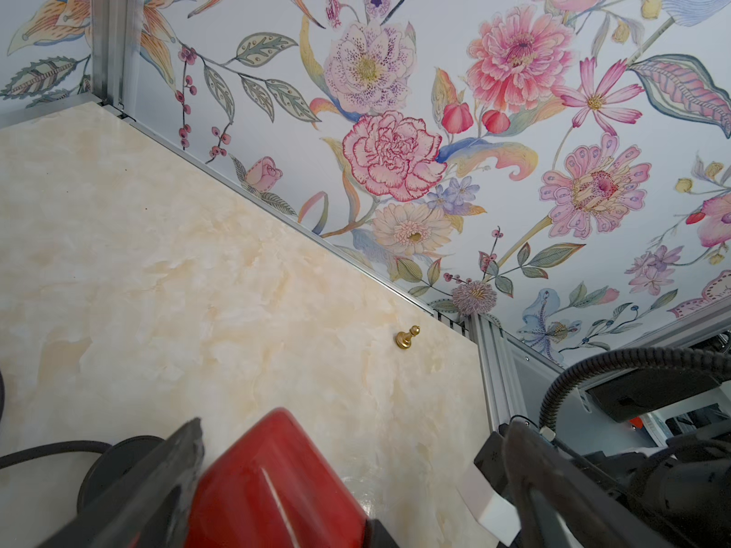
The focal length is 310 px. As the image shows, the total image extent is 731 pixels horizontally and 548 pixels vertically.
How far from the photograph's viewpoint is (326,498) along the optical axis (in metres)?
0.11

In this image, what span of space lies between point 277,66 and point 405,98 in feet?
0.61

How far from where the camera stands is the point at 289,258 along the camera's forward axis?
446 mm

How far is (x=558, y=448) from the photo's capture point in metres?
0.21

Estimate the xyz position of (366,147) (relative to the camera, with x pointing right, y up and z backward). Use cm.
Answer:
(0.0, 18.6, -47.7)

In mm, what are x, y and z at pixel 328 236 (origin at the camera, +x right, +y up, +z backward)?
(-72, 68, -588)

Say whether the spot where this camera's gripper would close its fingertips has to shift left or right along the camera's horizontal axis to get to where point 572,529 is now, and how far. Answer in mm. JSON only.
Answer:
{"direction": "right", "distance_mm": 50}

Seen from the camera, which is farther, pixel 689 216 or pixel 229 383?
pixel 689 216

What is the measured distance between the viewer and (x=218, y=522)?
0.09m

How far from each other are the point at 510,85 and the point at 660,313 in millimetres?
504

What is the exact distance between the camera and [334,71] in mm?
421

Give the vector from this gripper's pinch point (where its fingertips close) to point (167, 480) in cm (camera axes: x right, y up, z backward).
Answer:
(-4.4, 0.3, 2.5)

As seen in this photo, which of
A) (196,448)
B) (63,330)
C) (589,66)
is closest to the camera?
(196,448)

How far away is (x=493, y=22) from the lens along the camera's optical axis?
36.8 cm

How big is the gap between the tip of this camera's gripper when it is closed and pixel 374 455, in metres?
0.28

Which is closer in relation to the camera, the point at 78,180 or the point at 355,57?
the point at 78,180

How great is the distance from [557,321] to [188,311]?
2.162 feet

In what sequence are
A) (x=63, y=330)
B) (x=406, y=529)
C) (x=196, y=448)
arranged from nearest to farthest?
(x=196, y=448) < (x=63, y=330) < (x=406, y=529)

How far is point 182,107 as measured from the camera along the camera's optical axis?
0.48 m

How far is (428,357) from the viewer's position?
0.49m

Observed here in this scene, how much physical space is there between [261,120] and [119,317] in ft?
1.10

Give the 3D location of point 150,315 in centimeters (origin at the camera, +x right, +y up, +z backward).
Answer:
(-21.3, -3.8, -29.7)

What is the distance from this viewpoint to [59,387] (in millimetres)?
231

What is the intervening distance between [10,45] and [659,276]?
0.96m

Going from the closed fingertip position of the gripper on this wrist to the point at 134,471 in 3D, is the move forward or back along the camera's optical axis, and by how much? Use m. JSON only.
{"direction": "back", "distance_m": 0.030}

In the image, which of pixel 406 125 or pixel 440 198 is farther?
pixel 440 198

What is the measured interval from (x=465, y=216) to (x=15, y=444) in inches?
21.81
